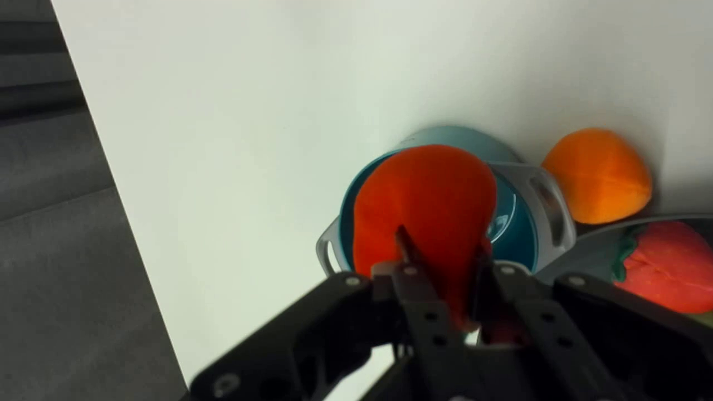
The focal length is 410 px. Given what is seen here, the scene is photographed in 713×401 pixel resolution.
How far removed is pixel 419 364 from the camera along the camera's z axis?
81mm

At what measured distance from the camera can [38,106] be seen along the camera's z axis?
2.604ft

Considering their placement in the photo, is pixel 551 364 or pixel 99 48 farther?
pixel 99 48

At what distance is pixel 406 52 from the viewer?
278 mm

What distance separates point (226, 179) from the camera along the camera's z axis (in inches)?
14.92

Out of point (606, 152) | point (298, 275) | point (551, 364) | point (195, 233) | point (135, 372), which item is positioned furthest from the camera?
point (135, 372)

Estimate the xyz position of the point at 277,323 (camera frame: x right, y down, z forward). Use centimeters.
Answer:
(-2.0, 3.0, 10.2)

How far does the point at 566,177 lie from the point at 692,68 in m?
0.09

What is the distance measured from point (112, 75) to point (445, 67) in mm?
312

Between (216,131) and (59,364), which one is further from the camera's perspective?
(59,364)

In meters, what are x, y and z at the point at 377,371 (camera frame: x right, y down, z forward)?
(0.019, 0.164, 0.396)

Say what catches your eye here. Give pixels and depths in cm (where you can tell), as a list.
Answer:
- teal pot (462, 139)
- red apple plush toy (425, 186): 16.6 cm
- grey plate (591, 250): 26.7 cm

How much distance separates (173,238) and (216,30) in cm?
22.4

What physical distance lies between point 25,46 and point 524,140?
932mm

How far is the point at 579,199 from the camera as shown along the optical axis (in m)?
0.23

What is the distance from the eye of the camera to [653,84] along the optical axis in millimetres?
234

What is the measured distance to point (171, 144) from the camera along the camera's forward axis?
38.8cm

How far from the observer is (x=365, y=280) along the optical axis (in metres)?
0.12
